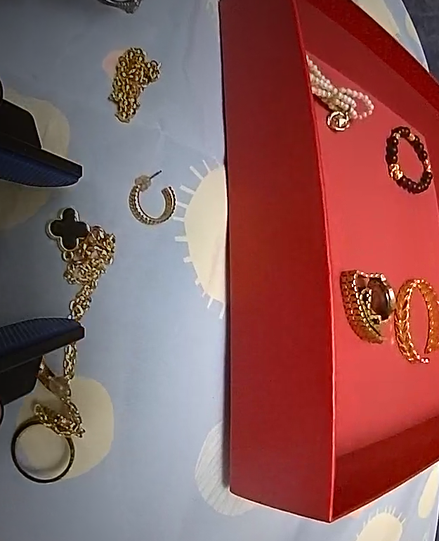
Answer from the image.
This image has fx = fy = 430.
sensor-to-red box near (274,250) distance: 6.0 inches
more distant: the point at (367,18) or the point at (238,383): the point at (367,18)
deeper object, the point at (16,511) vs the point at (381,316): the point at (381,316)
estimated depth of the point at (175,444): 5.9 inches
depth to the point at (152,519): 5.5 inches
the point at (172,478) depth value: 5.8 inches
